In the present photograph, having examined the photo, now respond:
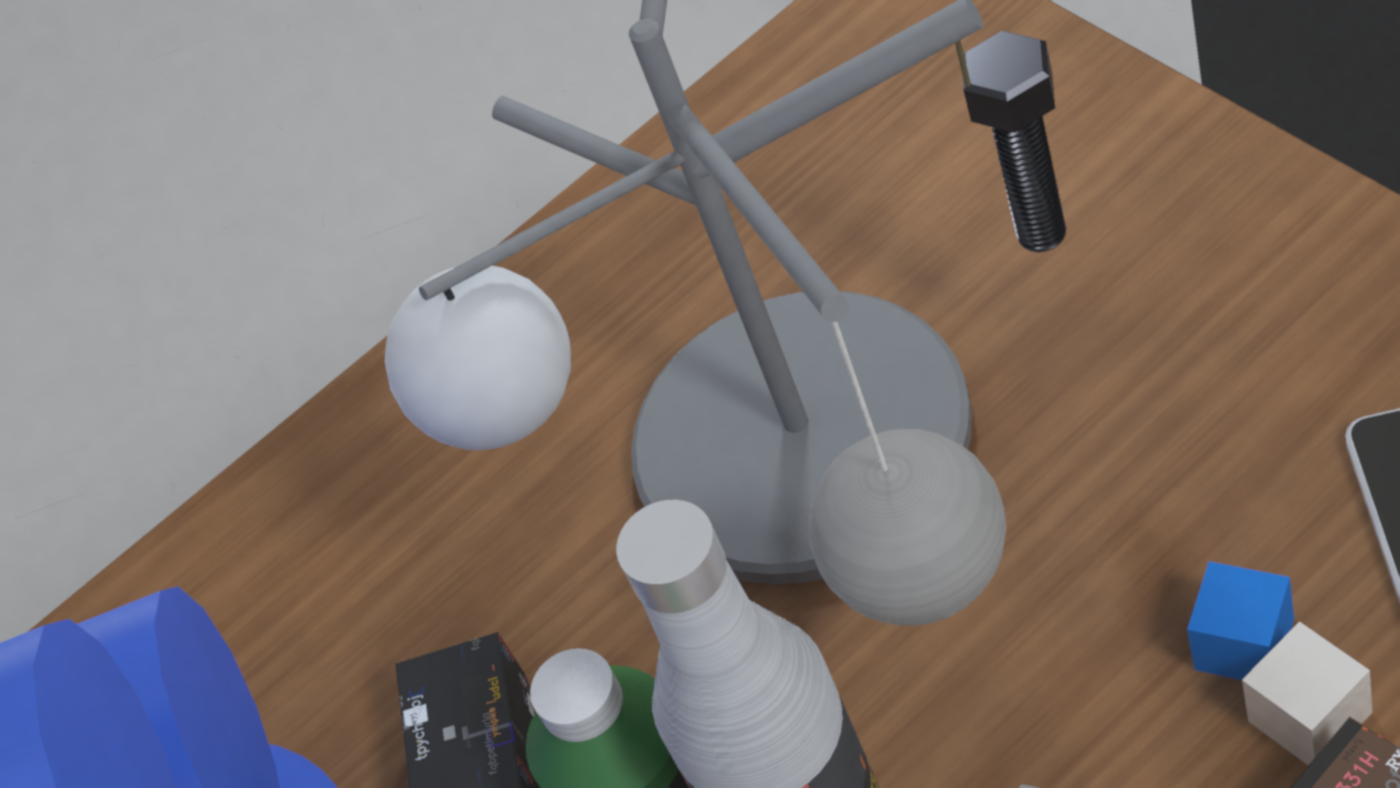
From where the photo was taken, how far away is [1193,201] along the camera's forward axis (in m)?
1.011

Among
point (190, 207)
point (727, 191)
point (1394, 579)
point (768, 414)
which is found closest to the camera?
point (727, 191)

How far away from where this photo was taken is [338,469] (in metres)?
1.047

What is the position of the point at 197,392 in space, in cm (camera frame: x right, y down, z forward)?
(-43.1, -0.1, 196.6)

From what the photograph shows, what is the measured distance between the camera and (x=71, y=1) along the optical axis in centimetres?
234.0

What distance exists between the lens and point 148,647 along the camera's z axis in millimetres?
777

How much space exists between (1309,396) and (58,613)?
55.8cm

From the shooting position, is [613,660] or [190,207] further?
[190,207]

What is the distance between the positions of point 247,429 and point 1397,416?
121.0 centimetres

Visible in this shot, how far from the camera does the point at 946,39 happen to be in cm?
80.4

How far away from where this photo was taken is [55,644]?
680mm

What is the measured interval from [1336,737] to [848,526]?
7.71 inches

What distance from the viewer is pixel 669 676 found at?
731mm

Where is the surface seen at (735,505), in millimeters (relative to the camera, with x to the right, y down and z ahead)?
(15, 47, 960)

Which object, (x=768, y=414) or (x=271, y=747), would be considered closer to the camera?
(x=271, y=747)

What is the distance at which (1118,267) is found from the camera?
3.281ft

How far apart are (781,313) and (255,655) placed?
0.900 feet

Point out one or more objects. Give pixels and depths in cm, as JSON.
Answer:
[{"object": "bolt", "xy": [1018, 130], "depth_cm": 83.6}]
